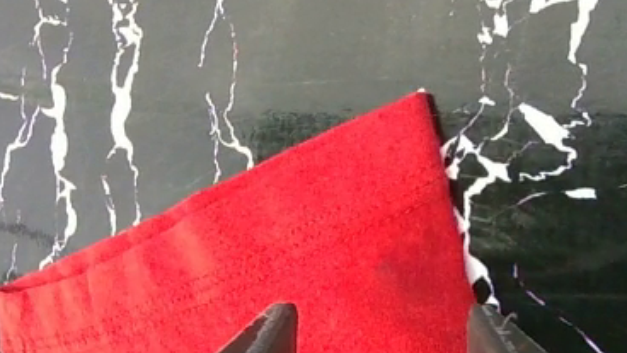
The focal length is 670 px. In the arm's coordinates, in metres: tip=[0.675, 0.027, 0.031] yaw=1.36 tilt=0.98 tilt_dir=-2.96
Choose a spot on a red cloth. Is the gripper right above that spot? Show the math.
Red cloth: pixel (338, 229)
Going straight down, the gripper lands at: (409, 309)
Gap right in the picture ≈ -0.019 m
Gap up in the picture ≈ 0.019 m
Picture right, in the arm's axes = (cos(yaw), sin(yaw)) = (cos(1.36), sin(1.36)) = (0.209, 0.978)
Picture up, in the arm's axes = (-sin(yaw), cos(yaw)) = (-0.978, 0.209)
Move = gap right × picture right + gap up × picture up = -0.019 × (0.209, 0.978) + 0.019 × (-0.978, 0.209) = (-0.023, -0.015) m
Goal = tip + move = (0.675, 0.027) + (-0.023, -0.015) = (0.652, 0.012) m
Distance to move = √((-0.023)² + (-0.015)²) = 0.027 m
Lined up (within 0.02 m)? 0.027 ≥ 0.02, so no
